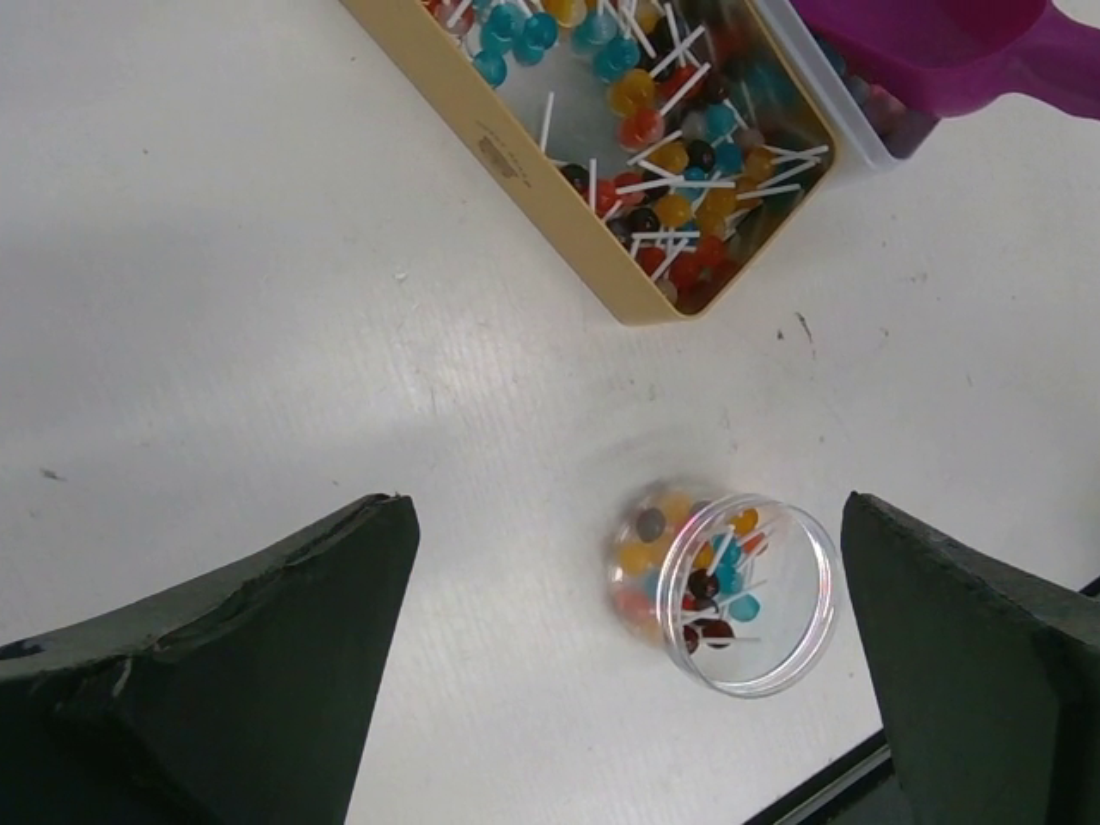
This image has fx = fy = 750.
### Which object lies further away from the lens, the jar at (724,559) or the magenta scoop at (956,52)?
jar

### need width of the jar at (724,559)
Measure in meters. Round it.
0.11

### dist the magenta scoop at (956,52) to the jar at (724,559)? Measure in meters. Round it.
0.23

